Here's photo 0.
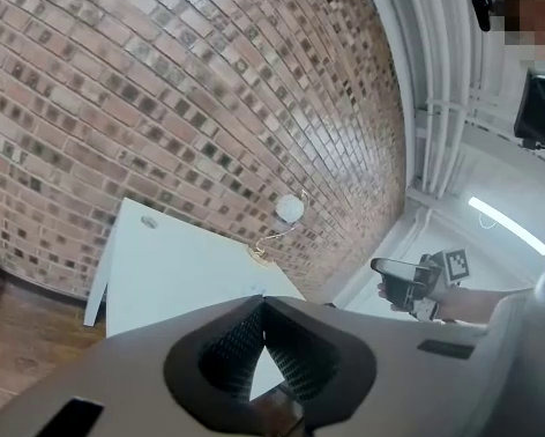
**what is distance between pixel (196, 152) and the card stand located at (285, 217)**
about 48.3 cm

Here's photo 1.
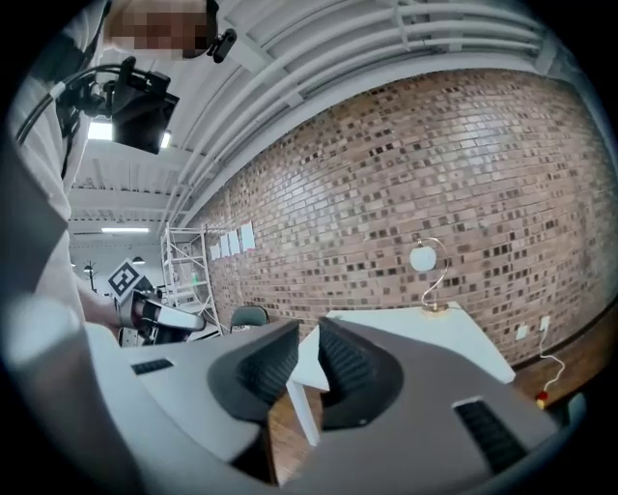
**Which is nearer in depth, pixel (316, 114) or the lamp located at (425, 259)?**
the lamp located at (425, 259)

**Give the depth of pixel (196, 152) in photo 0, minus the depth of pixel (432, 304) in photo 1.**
-11.8 cm

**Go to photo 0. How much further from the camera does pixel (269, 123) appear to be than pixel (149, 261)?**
about 30.3 cm

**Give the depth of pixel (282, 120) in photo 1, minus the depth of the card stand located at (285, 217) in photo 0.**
42.9 cm

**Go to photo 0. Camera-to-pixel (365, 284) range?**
about 289.5 cm

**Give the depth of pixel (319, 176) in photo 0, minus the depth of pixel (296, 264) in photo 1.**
-18.6 cm

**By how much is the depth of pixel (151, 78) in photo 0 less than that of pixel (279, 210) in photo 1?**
92.6 cm

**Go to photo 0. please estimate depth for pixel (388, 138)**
about 128.0 cm

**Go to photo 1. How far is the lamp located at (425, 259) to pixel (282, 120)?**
about 175.2 cm

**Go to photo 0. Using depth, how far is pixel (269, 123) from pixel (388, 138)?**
about 124.1 cm

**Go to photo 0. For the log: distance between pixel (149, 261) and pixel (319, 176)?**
about 94.4 cm

